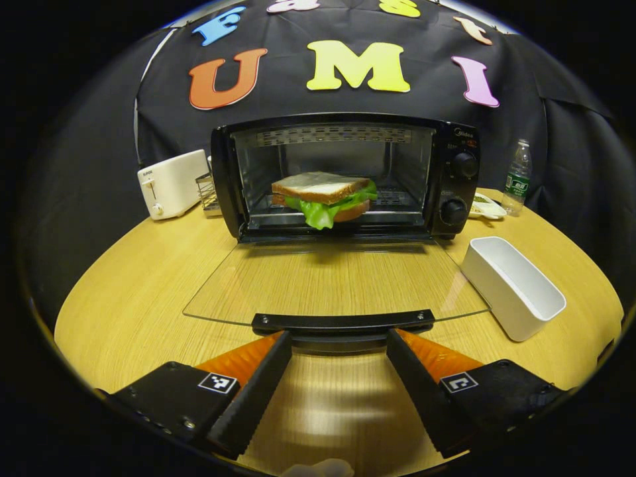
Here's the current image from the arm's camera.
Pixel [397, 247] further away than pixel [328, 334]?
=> Yes
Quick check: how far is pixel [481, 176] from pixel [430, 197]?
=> About 58.6 centimetres
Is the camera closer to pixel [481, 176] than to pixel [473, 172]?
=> No
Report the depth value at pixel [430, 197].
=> About 23.0 centimetres
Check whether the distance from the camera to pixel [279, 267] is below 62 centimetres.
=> Yes
